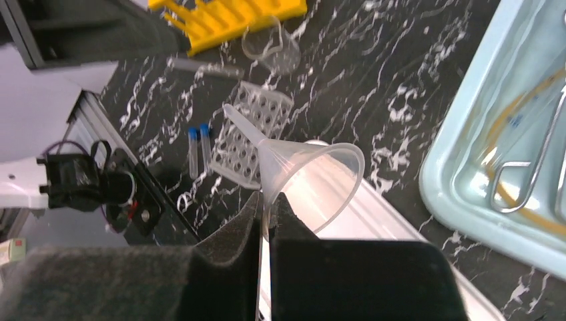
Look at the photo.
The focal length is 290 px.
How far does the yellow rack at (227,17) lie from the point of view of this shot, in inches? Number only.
18.6
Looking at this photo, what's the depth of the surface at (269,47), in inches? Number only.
17.3
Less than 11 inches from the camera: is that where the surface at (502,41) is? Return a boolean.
true
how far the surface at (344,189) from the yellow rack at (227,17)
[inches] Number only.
16.3
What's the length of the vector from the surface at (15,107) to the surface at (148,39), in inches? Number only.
25.6
